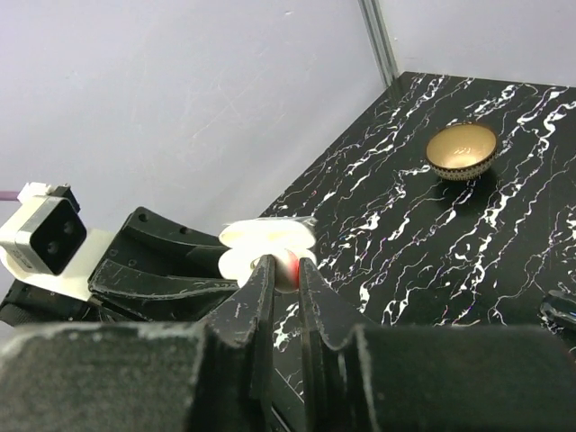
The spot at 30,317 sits 26.5 centimetres from the camera.
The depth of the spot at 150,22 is 55.9 centimetres.
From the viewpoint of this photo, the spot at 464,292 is 48.2 centimetres away.
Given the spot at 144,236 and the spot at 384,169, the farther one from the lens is the spot at 384,169.
